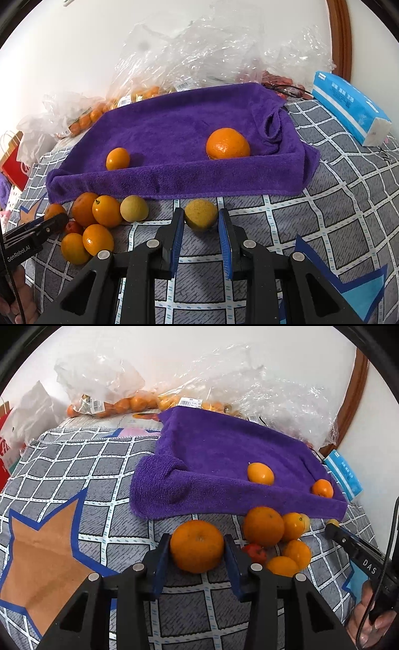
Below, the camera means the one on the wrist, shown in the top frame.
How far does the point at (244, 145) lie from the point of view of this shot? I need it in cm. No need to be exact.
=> From the viewpoint of this photo, the point at (244, 145) is 15 centimeters away.
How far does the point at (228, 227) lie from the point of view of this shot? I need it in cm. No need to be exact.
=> From the viewpoint of this photo, the point at (228, 227) is 9 centimeters away.
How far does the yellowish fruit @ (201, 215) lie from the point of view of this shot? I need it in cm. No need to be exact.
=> From the viewpoint of this photo, the yellowish fruit @ (201, 215) is 11 centimeters away.
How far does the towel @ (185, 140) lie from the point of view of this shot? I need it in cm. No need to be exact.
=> From the viewpoint of this photo, the towel @ (185, 140) is 22 centimeters away.
